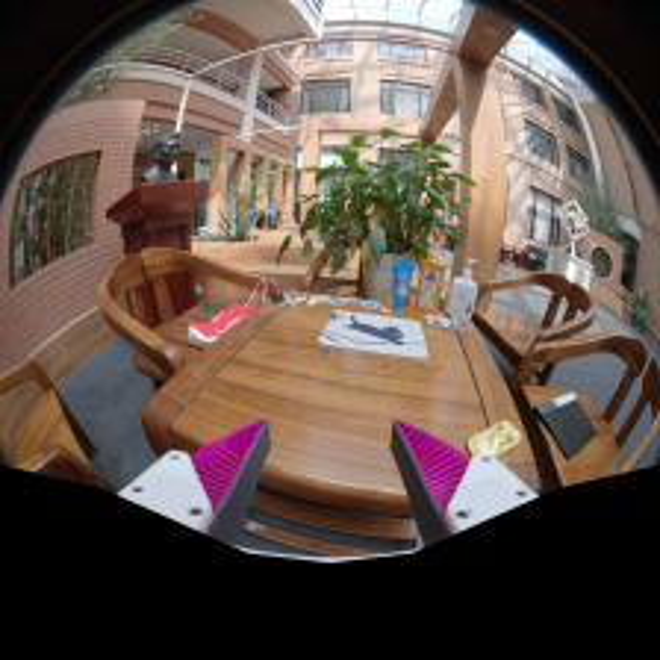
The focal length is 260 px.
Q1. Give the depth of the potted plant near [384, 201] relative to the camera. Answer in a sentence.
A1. In this image, the depth of the potted plant near [384, 201] is roughly 1.08 m.

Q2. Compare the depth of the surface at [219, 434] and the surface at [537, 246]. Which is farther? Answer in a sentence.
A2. Comparing the surface at [219, 434] with the surface at [537, 246], the object at greater depth is the surface at [537, 246].

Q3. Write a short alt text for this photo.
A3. A fisheye view from a two-fingered gripper facing a wooden table with chairs around it in a bright indoor atrium.

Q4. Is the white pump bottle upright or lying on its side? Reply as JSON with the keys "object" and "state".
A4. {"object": "white pump bottle", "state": "upright"}

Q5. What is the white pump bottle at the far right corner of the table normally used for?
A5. It is normally used to dispense a liquid such as soap, lotion or sanitizer by pressing the pump.

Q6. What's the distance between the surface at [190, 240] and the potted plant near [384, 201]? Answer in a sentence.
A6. The vector from the surface at [190, 240] to the potted plant near [384, 201] has a length of 1.39 m.

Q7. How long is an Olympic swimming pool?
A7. An Olympic swimming pool is 50 metres long.

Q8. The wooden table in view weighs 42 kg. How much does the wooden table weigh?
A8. 42 kg

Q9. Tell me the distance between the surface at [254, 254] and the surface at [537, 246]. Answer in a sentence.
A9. Taking depth into account, the surface at [254, 254] and the surface at [537, 246] are 7.40 m apart.

